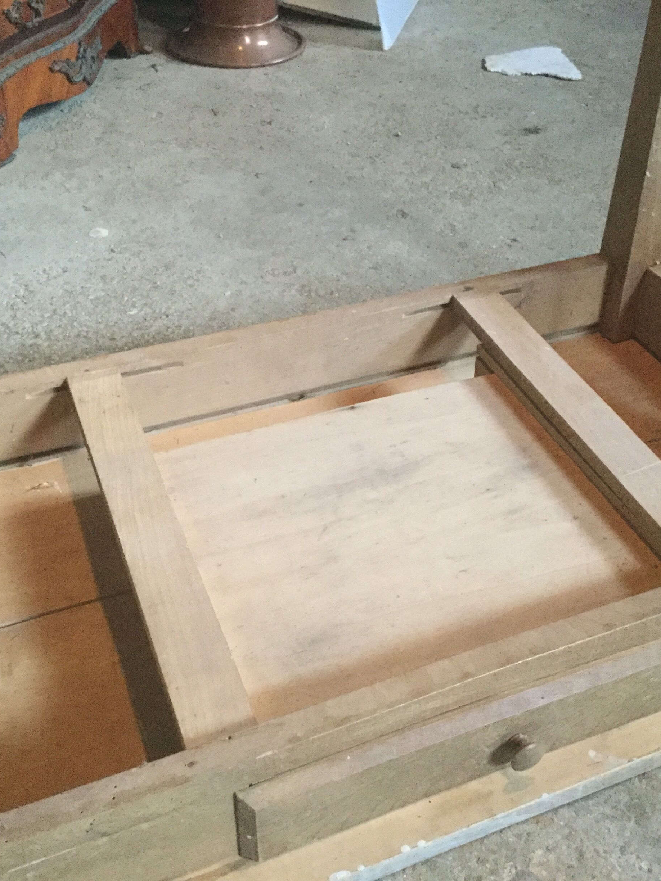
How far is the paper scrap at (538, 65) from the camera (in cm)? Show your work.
Edges: (483, 63), (579, 70)
Physical size ≈ 26.0 cm
Size in the image = sqrt((579 - 483)^2 + (70 - 63)^2) = 96 px
Focal length ≈ 1050 px
Depth = focal length * physical size / size in the image = 1050 * 26.0 / 96 = 284.4 cm
